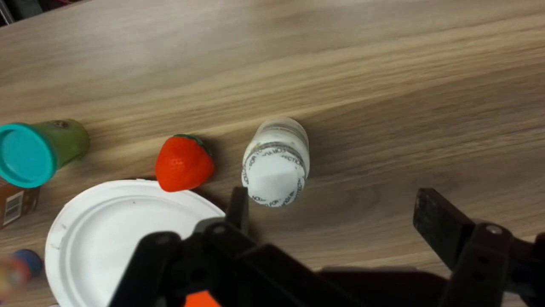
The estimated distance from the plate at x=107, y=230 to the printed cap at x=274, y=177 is 21.8 centimeters.
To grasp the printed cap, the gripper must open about 3.9 centimeters.
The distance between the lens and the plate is 31.4 centimeters.
